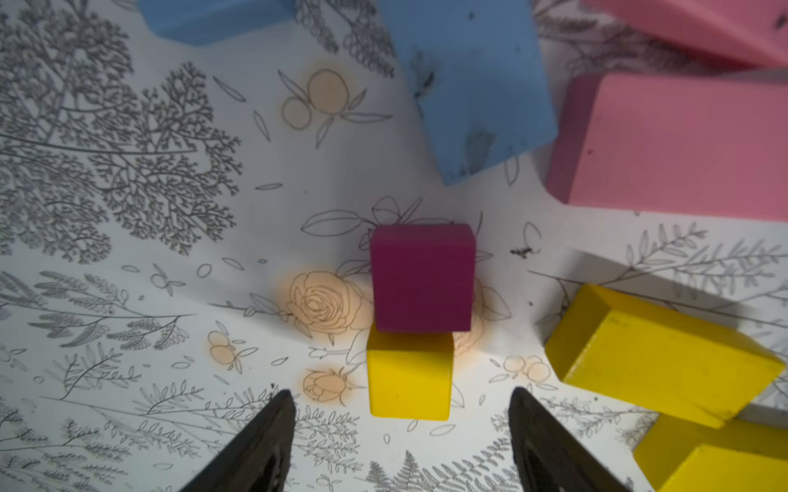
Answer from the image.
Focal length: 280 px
Which should a helper touch first if told to work through the objects from right to left in this photo, the yellow brick @ (690, 456) or the small magenta cube @ (422, 257)?
Answer:
the yellow brick
If this image were shown on a transparent display and viewed from its front, is the small magenta cube @ (422, 257) to the right or left of the short yellow block @ (628, 349)?
Answer:
left
If x runs from the photo's left edge rightward, is the short yellow block @ (628, 349)'s x minus the light blue block @ (466, 45)'s x positive?
Answer:
yes
From the camera's view, the space between the yellow brick @ (690, 456) and the light blue block @ (466, 45) lies on which side of the light blue block @ (466, 45), left or right?
Answer:
right
Ranking the objects by how close they appear to the image's bottom edge, closest first, does the short yellow block @ (628, 349) rank above the small magenta cube @ (422, 257)?
Answer:
yes
